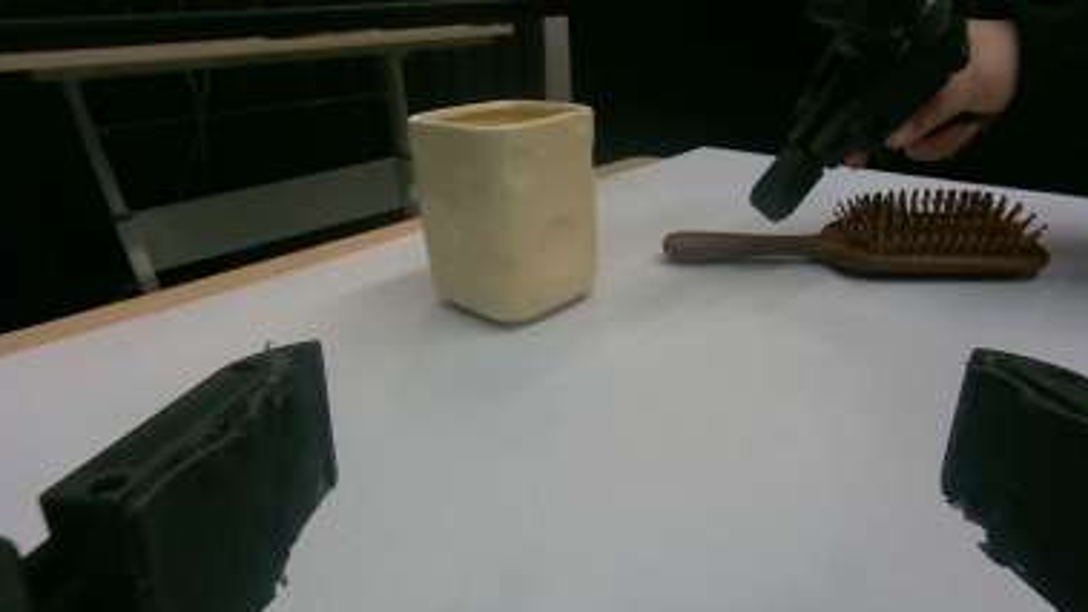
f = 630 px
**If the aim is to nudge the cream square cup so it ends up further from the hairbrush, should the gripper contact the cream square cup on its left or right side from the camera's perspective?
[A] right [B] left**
A

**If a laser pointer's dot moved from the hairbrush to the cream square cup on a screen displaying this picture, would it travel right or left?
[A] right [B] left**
B

